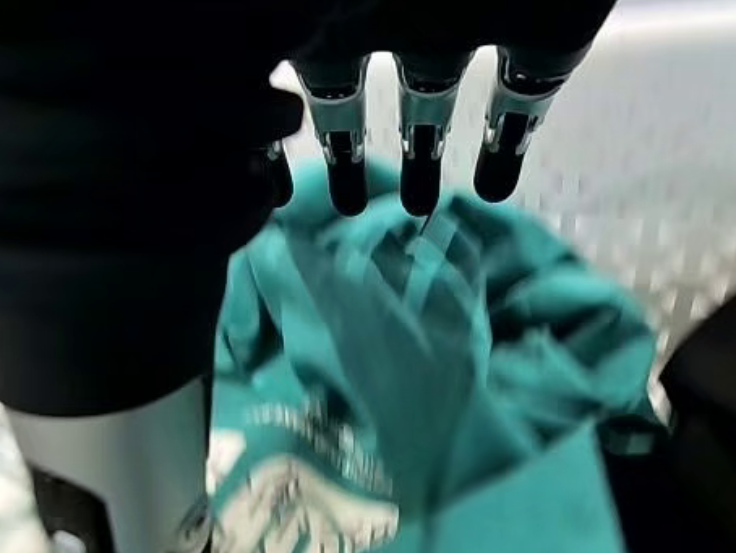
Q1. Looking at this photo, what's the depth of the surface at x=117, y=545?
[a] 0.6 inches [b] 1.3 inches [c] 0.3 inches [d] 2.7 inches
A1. [d] 2.7 inches

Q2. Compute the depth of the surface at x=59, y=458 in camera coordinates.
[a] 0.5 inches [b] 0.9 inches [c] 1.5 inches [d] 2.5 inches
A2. [d] 2.5 inches

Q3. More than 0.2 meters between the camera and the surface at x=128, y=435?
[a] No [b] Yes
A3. [a] No

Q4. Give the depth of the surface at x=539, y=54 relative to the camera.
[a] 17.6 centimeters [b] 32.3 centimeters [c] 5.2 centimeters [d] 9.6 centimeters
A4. [d] 9.6 centimeters

